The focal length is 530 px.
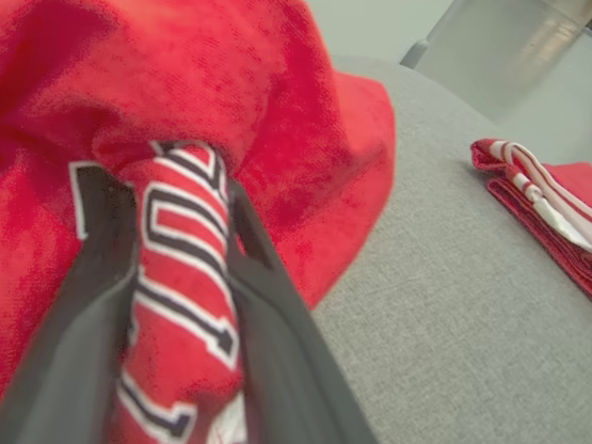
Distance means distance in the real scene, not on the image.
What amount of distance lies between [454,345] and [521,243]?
14.4 cm

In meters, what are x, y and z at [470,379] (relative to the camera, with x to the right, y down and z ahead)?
(0.076, 0.070, 0.268)

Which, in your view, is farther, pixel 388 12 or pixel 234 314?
pixel 388 12

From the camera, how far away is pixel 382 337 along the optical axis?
0.828ft

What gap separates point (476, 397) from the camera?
0.856 feet

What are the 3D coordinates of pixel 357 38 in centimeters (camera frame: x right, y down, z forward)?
(11.7, -35.0, 102.2)

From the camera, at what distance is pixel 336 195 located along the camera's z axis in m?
0.11

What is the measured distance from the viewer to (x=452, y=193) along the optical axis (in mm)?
397

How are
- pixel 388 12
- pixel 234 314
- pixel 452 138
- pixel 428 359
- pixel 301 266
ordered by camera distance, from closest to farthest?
1. pixel 234 314
2. pixel 301 266
3. pixel 428 359
4. pixel 452 138
5. pixel 388 12

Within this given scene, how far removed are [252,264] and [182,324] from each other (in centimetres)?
1.5

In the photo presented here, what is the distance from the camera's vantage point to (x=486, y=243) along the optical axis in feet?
1.21

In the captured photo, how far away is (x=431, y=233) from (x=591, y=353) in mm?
106

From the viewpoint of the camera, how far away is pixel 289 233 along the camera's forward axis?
10.5 centimetres

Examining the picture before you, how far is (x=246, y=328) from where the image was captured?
0.07m

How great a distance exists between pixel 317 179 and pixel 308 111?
1.3cm

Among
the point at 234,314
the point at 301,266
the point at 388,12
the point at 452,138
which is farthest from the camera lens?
the point at 388,12

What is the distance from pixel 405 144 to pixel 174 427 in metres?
0.38

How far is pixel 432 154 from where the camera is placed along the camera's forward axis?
1.415 ft

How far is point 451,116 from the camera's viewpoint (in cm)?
53.0

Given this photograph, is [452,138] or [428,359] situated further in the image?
[452,138]

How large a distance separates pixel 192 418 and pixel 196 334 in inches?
0.42

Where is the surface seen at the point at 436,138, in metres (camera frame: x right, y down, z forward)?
(0.112, -0.070, 0.461)
